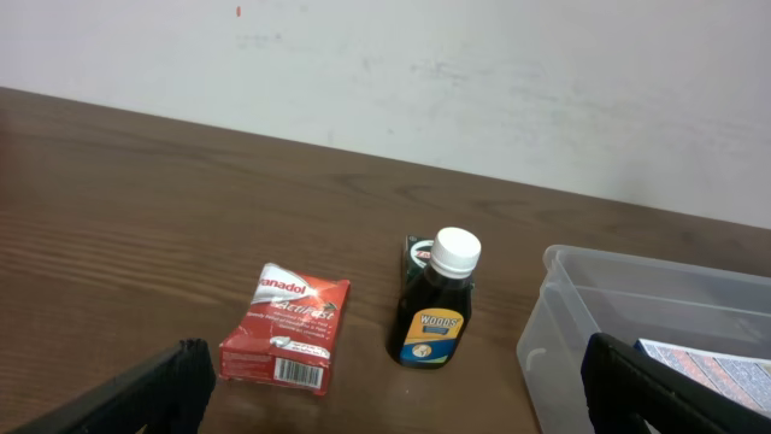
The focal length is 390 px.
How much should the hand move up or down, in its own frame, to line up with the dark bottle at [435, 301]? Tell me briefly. You'd move 0.091 metres down.
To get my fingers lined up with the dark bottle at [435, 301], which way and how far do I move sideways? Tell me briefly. Approximately 0.032 metres to the right.
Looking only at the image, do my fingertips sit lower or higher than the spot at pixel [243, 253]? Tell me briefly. The fingertips are lower in the image.
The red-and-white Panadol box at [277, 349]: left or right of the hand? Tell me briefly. Left for the red-and-white Panadol box at [277, 349].
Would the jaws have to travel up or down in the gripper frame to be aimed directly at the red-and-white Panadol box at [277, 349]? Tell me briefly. Shift down.
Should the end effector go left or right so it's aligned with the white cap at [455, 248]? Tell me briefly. I'd say right.
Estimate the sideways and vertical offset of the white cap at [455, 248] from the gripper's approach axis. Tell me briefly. Shift 0.043 metres to the right and 0.053 metres down.
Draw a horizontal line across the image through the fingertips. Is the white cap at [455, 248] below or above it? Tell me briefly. The white cap at [455, 248] appears above the fingertips in the image.
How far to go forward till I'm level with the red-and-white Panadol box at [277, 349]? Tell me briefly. 0.113 metres or so.
